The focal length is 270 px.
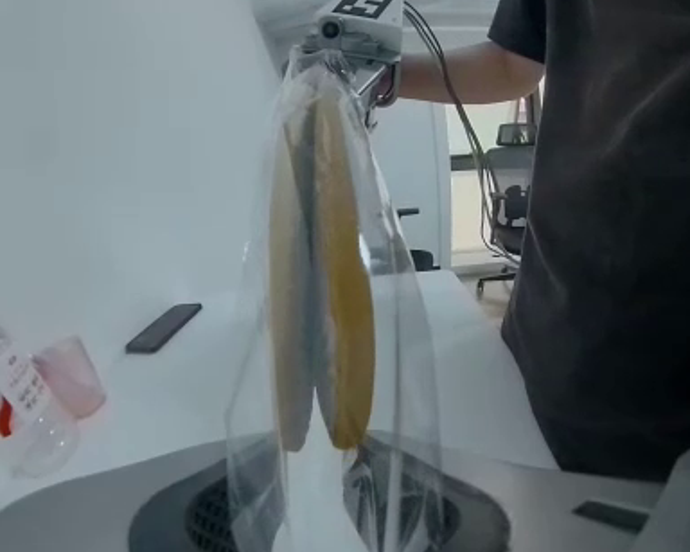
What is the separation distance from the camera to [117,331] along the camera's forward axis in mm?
373

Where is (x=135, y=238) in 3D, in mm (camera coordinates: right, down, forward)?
(-407, -82, 442)

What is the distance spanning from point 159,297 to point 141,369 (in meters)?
0.199

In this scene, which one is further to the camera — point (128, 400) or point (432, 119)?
point (432, 119)

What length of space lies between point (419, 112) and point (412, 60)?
1937 millimetres

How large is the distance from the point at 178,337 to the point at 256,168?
0.929 meters

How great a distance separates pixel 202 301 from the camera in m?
0.565

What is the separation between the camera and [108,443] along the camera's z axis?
0.213m

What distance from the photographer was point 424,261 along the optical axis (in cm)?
154.8

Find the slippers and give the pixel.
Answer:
[345, 272]

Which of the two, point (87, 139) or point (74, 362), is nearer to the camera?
point (74, 362)

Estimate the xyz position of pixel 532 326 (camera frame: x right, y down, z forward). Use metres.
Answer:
(0.176, 0.044, 0.229)

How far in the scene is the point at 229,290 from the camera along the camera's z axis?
0.809m

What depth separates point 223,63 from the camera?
86.1cm

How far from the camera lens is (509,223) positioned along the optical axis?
1885mm

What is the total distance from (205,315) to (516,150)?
2.382 m

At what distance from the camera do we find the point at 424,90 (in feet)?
1.012

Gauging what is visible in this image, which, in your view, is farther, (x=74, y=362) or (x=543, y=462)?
(x=74, y=362)
